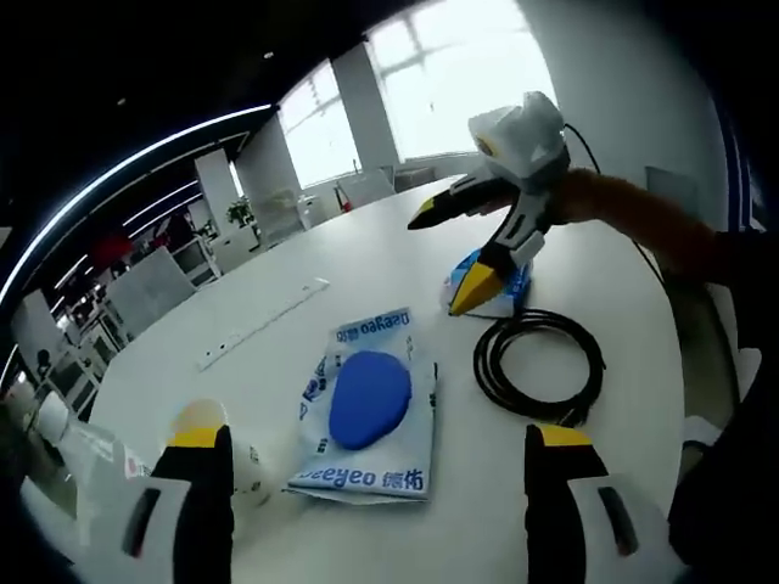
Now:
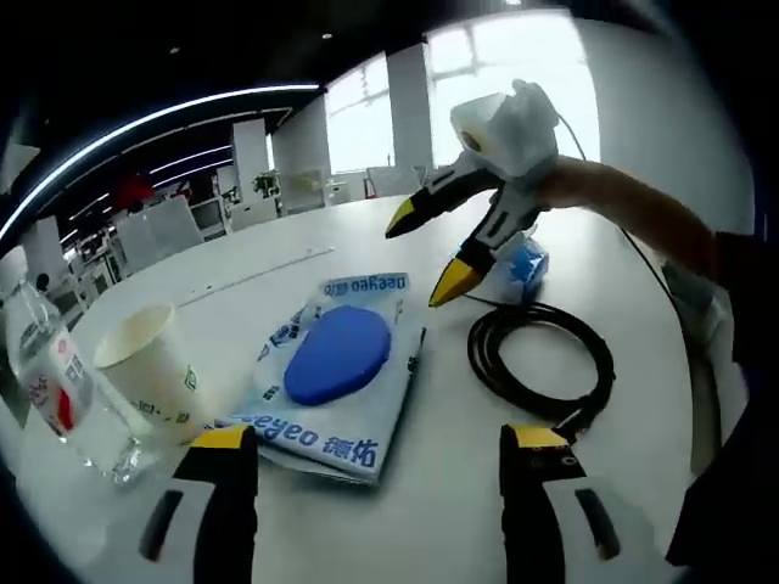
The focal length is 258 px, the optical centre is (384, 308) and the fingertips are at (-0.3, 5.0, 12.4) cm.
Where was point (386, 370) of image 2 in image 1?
[413, 406]
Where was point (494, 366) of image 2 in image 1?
[497, 379]
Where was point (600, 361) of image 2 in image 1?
[591, 355]
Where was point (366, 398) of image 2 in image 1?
[403, 434]
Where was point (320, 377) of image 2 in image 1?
[362, 423]
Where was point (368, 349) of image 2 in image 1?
[393, 390]
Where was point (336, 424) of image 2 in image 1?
[386, 461]
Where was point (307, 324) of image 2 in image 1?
[332, 374]
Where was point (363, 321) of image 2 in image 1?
[381, 364]
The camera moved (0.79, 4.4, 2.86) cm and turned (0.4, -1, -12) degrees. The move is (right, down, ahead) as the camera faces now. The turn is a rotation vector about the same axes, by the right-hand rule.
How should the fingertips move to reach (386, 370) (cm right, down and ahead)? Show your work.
Match in image 1: (413, 406)
Lens distortion: too large to triangulate
Depth by eye: about 16.9 cm
Right of the camera = (x - centre x) * depth / focal length = (386 - 384) * 16.9 / 258 = 0.1 cm
Down from the camera = (y - centre y) * depth / focal length = (370 - 308) * 16.9 / 258 = 4.1 cm
From the fingertips = (right, down, depth) - fingertips = (0.1, 4.1, 16.9) - (-0.3, 5.0, 12.4) = (0.4, -0.9, 4.5) cm
Between the fingers? no
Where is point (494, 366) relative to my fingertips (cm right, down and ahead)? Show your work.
Match in image 1: (497, 379)
Lens distortion: too large to triangulate
Depth by eye: about 17.2 cm
Right of the camera: about 8.0 cm
Down from the camera: about 4.2 cm
From the fingertips = (right, down, depth) - fingertips = (8.0, 4.2, 17.2) - (-0.3, 5.0, 12.4) = (8.3, -0.8, 4.8) cm
Between the fingers? no
